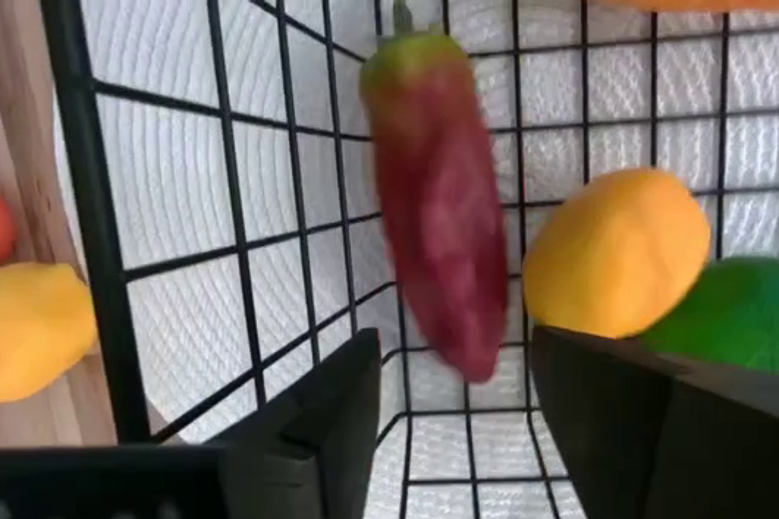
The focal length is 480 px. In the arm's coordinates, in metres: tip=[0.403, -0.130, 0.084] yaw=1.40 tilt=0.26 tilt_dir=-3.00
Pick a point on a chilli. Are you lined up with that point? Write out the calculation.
Chilli: pixel (442, 220)
Going straight down, the gripper lands at: (458, 304)
Error right in the image: about -0.006 m
Error up in the image: about 0.028 m
Image right, in the arm's axes = (cos(yaw), sin(yaw)) = (cos(1.40), sin(1.40)) = (0.170, 0.985)
Image up, in the arm's axes = (-sin(yaw), cos(yaw)) = (-0.985, 0.170)
Move = error right * image right + error up * image up = -0.006 * (0.170, 0.985) + 0.028 * (-0.985, 0.170) = (-0.029, -0.001) m
Target = tip + move = (0.403, -0.130) + (-0.029, -0.001) = (0.374, -0.131) m
Length of the move = sqrt((-0.029)^2 + (-0.001)^2) = 0.029 m
Lined up (within 0.02 m)? 0.029 >= 0.02, so no
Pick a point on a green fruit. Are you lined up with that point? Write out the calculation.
Green fruit: pixel (757, 314)
Going straight down, the gripper lands at: (458, 304)
Error right in the image: about 0.095 m
Error up in the image: about -0.002 m
Image right, in the arm's axes = (cos(yaw), sin(yaw)) = (cos(1.40), sin(1.40)) = (0.170, 0.985)
Image up, in the arm's axes = (-sin(yaw), cos(yaw)) = (-0.985, 0.170)
Move = error right * image right + error up * image up = 0.095 * (0.170, 0.985) + (-0.002) * (-0.985, 0.170) = (0.018, 0.093) m
Target = tip + move = (0.403, -0.130) + (0.018, 0.093) = (0.421, -0.037) m
Length of the move = sqrt(0.018^2 + 0.093^2) = 0.095 m
Lined up (within 0.02 m)? 0.095 >= 0.02, so no
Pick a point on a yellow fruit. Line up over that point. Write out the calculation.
Yellow fruit: pixel (613, 249)
Going straight down, the gripper lands at: (458, 304)
Error right in the image: about 0.047 m
Error up in the image: about 0.019 m
Image right, in the arm's axes = (cos(yaw), sin(yaw)) = (cos(1.40), sin(1.40)) = (0.170, 0.985)
Image up, in the arm's axes = (-sin(yaw), cos(yaw)) = (-0.985, 0.170)
Move = error right * image right + error up * image up = 0.047 * (0.170, 0.985) + 0.019 * (-0.985, 0.170) = (-0.011, 0.050) m
Target = tip + move = (0.403, -0.130) + (-0.011, 0.050) = (0.392, -0.080) m
Length of the move = sqrt((-0.011)^2 + 0.050^2) = 0.051 m
Lined up to begin with (within 0.02 m)? 0.051 >= 0.02, so no
